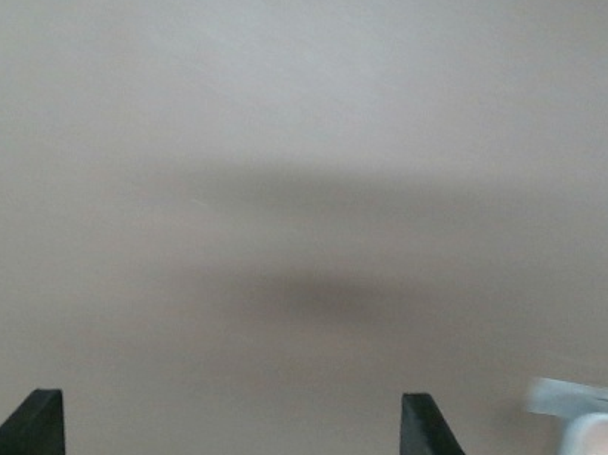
- If I'm looking through this camera, how far away is the surface at <370, 232> in centimeters? Round it. Don't use digits.
- forty-six centimetres
- What's the length of the vector from the surface at <224, 386> to the surface at <549, 76> in centimeters? Round it. Don't use digits.
- thirty-six centimetres
- How far off is the surface at <549, 76> from whoever took this picture in centimeters? Round it. Don't use digits.
- forty-three centimetres
- Report the depth value at the surface at <503, 76>. Measure in centimeters. Round it. Don't use digits.
- forty-three centimetres
- If I'm looking through this camera, how far away is the surface at <164, 67> in centimeters? Round it. Don't use digits.
- forty-four centimetres
- What distance separates the surface at <511, 52> from the surface at <164, 67> in centimeters? Round it. Don't use digits.
- twenty-six centimetres
